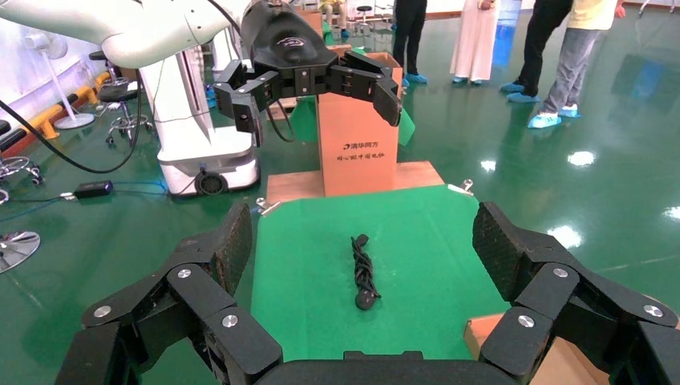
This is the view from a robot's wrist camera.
[request] Check which of the spot at pixel (304, 262) and the spot at pixel (485, 32) is farther from the camera.
[reply] the spot at pixel (485, 32)
[request] At what distance from the camera does the spot at pixel (122, 216) appear? I need it in m.
[reply] 2.01 metres
[request] How far is the spot at pixel (445, 288) from where the picture was taken? I need it in m.
[reply] 0.70 metres
